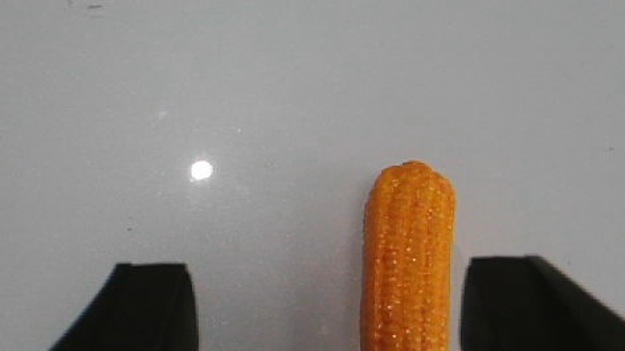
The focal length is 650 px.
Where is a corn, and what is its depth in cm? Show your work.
Pixel: (411, 209)
Edge pixels: (362, 305), (449, 309)
Apparent size = √((449 − 362)² + (309 − 305)²) = 87 px
Real size ≈ 4.0 cm
Distance = focal length × real size / apparent size = 650 × 4.0 / 87 = 29.9 cm
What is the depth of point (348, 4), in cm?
45.8
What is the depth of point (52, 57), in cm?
42.4
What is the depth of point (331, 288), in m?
0.340
